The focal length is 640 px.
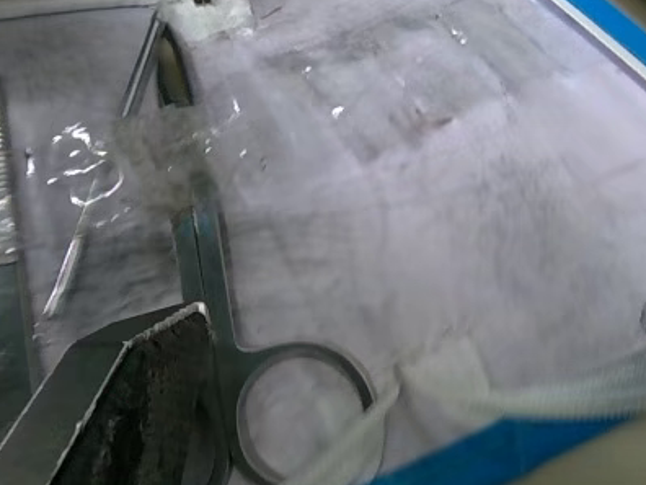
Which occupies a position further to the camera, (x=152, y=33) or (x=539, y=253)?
(x=152, y=33)

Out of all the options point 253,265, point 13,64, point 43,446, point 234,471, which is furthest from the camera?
point 13,64

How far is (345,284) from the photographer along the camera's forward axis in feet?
0.377

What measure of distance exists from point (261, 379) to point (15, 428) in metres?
0.044

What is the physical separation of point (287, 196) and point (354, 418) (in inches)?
1.87

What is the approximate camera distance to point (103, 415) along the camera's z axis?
65 mm

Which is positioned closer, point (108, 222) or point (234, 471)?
point (234, 471)

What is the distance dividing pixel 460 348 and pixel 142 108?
3.33 inches

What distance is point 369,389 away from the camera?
0.332 feet

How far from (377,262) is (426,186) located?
0.020 m

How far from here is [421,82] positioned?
0.144m

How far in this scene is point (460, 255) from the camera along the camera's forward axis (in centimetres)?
11.7

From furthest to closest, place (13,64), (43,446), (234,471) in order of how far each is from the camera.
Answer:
(13,64)
(234,471)
(43,446)

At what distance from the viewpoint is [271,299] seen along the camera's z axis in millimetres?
113

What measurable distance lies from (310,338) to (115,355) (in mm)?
42

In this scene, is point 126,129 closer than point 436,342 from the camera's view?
No

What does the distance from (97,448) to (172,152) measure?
78 millimetres

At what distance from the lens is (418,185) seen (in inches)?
5.00

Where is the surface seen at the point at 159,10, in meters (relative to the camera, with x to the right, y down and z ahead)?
(-0.041, -0.058, 0.169)

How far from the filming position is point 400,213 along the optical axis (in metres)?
0.124

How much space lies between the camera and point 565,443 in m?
0.093

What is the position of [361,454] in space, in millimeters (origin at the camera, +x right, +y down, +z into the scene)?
(6, 32, 94)

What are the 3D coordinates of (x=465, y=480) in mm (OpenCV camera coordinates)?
(21, 35, 92)
